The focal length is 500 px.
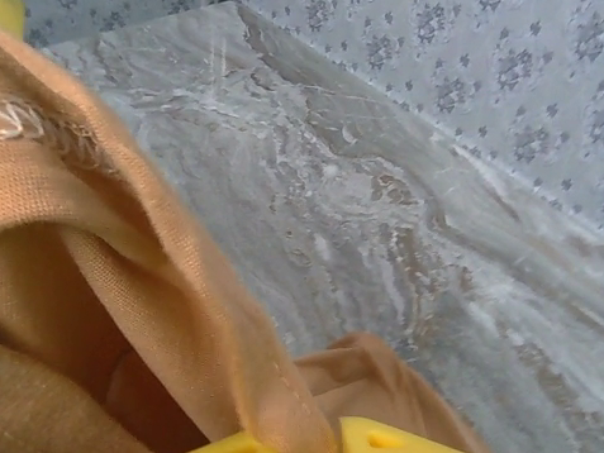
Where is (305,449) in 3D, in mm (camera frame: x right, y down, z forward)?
(1, 35, 75)

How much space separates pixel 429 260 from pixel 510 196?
0.510 feet

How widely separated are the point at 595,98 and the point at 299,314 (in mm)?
375

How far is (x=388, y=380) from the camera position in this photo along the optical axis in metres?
0.358

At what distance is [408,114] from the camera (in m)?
0.634

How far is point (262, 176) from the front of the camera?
0.512m

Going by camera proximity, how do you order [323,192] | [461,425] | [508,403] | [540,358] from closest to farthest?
[461,425] → [508,403] → [540,358] → [323,192]

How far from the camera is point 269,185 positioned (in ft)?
1.656

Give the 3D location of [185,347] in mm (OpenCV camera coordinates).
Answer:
(-21, 22, 88)

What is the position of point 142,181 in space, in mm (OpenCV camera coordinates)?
(-23, -7, 73)

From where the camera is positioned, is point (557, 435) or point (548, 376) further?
point (548, 376)

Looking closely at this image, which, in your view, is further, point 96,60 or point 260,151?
point 96,60

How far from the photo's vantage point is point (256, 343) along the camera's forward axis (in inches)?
3.16

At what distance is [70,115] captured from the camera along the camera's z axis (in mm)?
69

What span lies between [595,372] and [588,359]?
0.040 feet

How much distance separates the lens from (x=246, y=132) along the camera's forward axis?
558 millimetres

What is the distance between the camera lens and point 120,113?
548 millimetres

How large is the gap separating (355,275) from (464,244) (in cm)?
12.5

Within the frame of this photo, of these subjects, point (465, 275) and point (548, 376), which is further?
point (465, 275)

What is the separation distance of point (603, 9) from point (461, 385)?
14.68 inches

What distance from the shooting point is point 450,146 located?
60.2 centimetres

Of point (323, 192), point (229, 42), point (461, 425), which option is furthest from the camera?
point (229, 42)

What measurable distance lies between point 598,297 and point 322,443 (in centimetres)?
48.3
